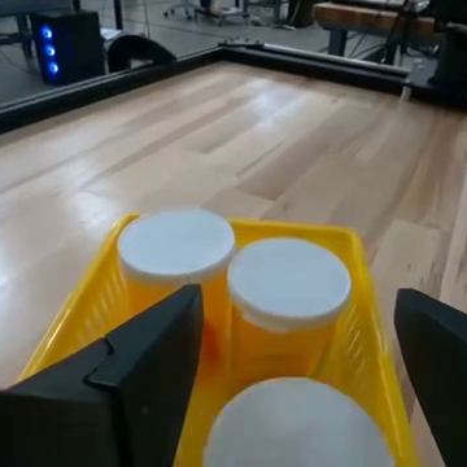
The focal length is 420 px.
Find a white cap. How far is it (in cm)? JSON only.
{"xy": [288, 279], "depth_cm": 15.5}
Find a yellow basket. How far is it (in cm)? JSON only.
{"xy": [358, 369], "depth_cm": 14.9}
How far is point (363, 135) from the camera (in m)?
0.472
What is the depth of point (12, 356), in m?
0.202
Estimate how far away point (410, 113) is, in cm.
55.3
